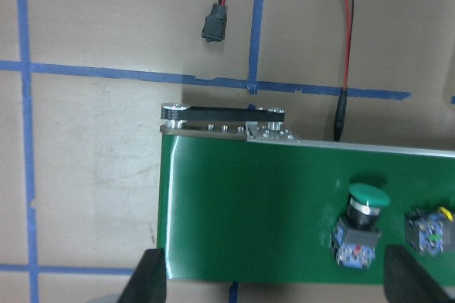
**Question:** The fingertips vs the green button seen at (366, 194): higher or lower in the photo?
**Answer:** lower

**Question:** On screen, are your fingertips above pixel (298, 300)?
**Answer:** yes

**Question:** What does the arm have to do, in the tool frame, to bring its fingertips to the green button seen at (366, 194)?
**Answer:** 103 mm right, then 29 mm down, then 181 mm forward

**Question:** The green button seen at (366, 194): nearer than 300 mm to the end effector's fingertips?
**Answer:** yes

